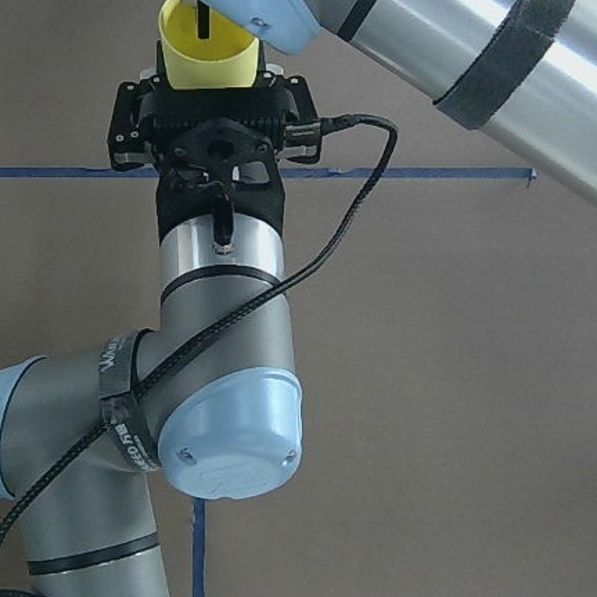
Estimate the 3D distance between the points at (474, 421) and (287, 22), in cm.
50.0
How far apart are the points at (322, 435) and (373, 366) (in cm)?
7.6
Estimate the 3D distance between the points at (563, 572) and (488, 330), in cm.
20.9
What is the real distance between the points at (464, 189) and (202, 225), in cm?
41.3
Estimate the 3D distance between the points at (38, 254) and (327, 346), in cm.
27.0
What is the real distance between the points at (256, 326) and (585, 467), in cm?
41.8
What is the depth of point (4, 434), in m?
0.54
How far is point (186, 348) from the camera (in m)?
0.52
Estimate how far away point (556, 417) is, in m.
0.82
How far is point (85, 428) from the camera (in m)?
0.52
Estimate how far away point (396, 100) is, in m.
0.93
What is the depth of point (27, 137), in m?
0.91
